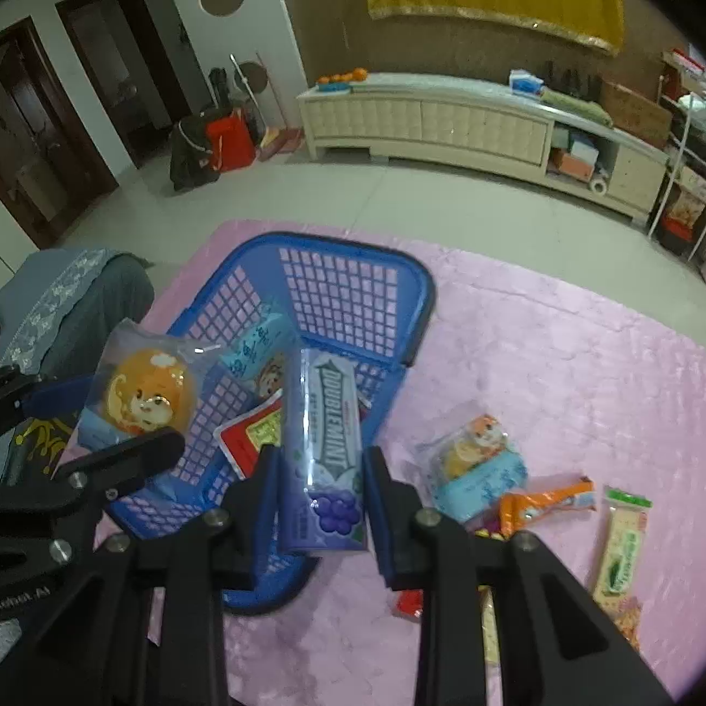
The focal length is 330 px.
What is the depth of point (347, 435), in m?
0.11
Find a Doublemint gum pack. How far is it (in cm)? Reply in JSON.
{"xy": [320, 486], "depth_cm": 9.8}
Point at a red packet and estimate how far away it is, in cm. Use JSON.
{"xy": [241, 437], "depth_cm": 29.5}
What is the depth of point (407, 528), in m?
0.07
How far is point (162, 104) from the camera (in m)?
2.22
